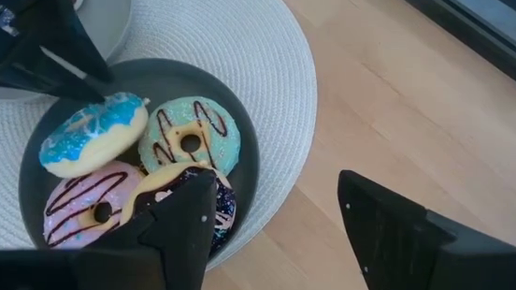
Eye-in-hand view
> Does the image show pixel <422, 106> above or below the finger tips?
above
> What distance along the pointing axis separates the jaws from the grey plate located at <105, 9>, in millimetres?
around 247 mm
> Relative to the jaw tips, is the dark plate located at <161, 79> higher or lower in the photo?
higher
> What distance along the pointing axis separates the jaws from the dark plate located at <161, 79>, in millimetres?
around 191 mm
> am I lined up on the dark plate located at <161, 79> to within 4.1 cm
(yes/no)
no
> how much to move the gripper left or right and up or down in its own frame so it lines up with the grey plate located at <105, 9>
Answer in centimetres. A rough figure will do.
left: 17 cm, up: 7 cm
